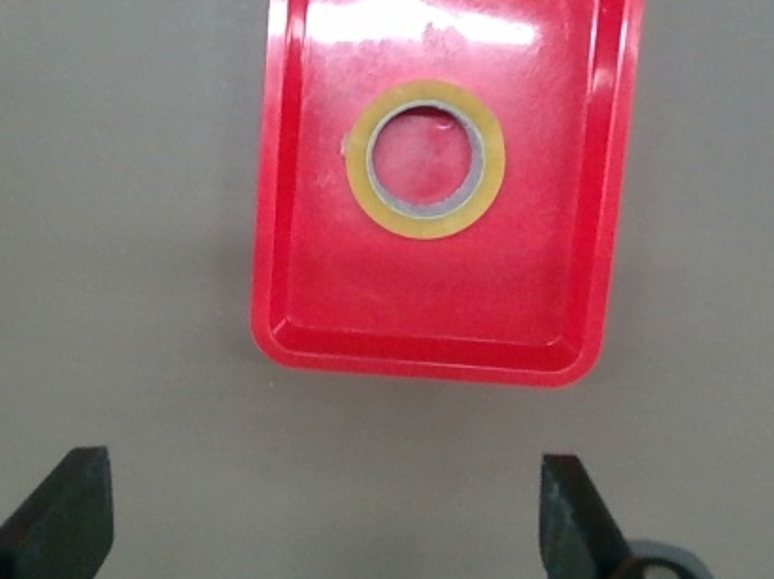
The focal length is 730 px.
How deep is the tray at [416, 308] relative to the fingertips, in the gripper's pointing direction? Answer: 403 millimetres
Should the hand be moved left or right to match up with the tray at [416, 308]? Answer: right
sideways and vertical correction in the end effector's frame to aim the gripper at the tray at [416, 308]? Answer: right 43 millimetres, down 68 millimetres
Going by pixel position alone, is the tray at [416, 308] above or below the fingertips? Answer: above
